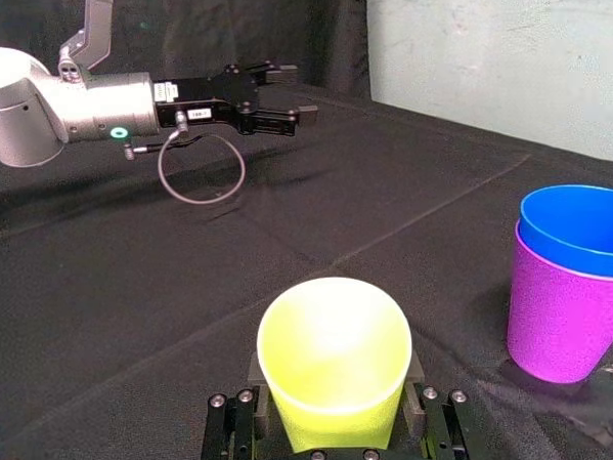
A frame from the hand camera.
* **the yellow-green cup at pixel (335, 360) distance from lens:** 7.5 in
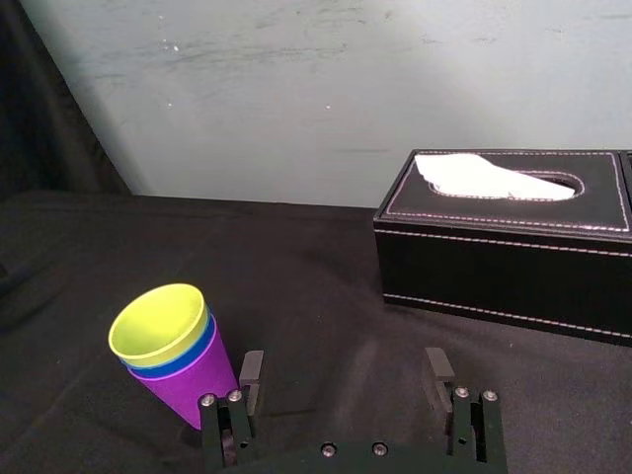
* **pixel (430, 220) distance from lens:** 11.5 in
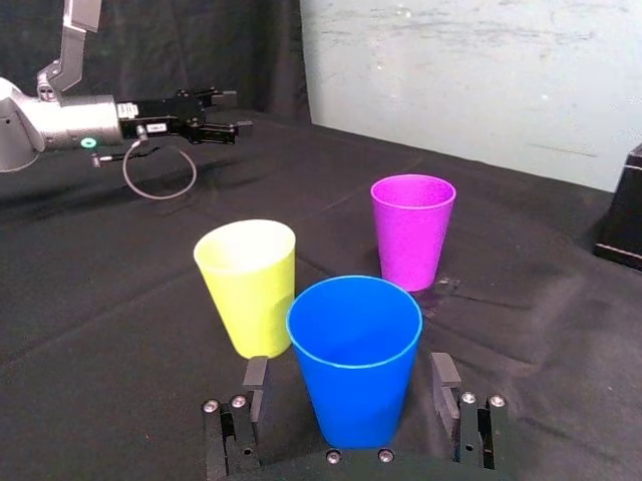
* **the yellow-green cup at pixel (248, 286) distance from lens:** 8.9 in
